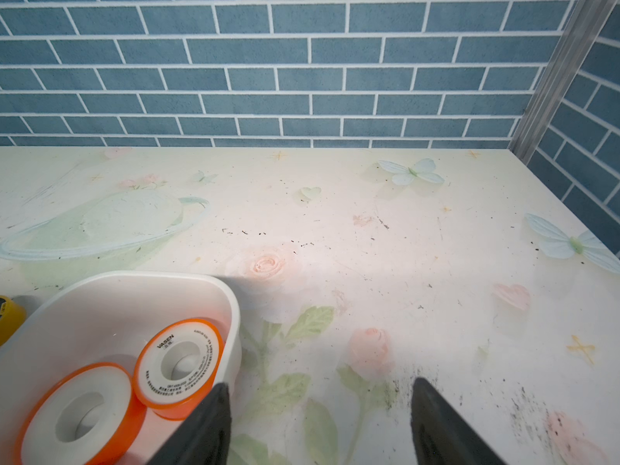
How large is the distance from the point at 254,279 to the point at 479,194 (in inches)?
14.93

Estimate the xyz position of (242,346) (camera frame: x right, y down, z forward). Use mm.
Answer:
(-65, 104, 252)

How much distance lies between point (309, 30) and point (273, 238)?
1.120 feet

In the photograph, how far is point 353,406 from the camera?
8.39 inches

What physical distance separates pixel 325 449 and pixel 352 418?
0.099 feet

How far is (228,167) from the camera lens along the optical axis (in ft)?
1.648

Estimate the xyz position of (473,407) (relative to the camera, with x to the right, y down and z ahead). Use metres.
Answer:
(0.136, 0.135, 0.211)

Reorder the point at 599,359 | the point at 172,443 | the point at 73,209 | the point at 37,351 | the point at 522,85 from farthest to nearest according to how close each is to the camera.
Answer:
the point at 522,85 > the point at 73,209 > the point at 599,359 > the point at 37,351 > the point at 172,443

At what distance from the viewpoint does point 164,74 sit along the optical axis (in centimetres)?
51.0

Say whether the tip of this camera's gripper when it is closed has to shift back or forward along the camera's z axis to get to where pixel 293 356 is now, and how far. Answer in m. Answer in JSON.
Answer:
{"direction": "forward", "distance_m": 0.151}

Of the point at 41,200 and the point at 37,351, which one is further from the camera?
the point at 41,200

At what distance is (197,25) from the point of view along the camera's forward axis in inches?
18.08

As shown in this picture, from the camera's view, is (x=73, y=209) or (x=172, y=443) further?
(x=73, y=209)

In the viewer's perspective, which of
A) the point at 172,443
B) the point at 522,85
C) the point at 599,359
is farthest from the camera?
the point at 522,85

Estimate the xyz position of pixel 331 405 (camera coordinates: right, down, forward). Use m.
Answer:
(0.018, 0.135, 0.214)

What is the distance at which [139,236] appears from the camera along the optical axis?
36.9cm

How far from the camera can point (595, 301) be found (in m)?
0.280

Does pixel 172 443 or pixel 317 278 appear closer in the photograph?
pixel 172 443

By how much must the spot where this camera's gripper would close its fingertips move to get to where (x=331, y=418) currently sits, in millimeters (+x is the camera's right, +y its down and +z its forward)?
(16, 87, 114)

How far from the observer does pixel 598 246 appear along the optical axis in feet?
1.116

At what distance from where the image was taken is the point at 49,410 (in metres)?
0.193

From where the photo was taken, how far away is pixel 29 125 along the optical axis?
583 millimetres

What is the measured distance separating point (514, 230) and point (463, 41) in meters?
0.309

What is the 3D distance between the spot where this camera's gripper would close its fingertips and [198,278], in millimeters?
171

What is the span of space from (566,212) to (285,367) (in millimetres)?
458

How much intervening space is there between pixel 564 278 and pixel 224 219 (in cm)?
44.1

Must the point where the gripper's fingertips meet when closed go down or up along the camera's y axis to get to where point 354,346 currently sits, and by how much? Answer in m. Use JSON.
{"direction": "down", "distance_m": 0.050}
